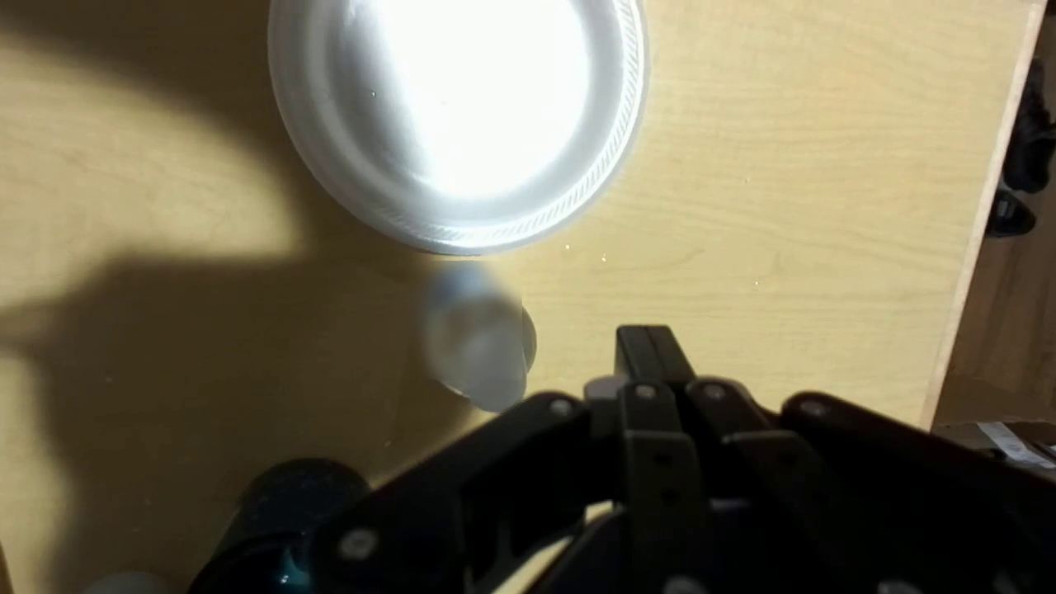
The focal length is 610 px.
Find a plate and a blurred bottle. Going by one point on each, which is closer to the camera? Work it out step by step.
Plate: at (463, 124), depth ~ 37.5 cm
Blurred bottle: at (475, 338), depth ~ 29.6 cm
Comparison: 29.6 < 37.5
Closer: blurred bottle
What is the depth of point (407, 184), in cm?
37.2
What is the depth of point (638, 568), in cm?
7.3
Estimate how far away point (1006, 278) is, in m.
1.551
